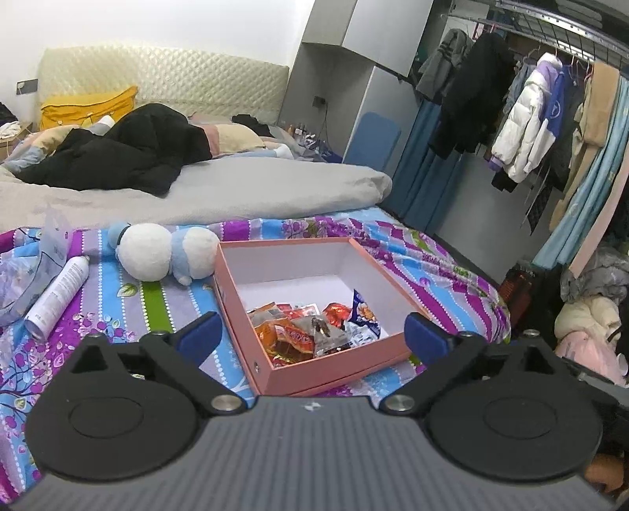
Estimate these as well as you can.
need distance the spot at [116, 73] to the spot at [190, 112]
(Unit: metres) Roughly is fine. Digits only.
0.6
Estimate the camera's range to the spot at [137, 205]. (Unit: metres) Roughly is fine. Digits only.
0.7
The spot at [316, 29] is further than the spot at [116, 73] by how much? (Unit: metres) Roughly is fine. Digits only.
0.5
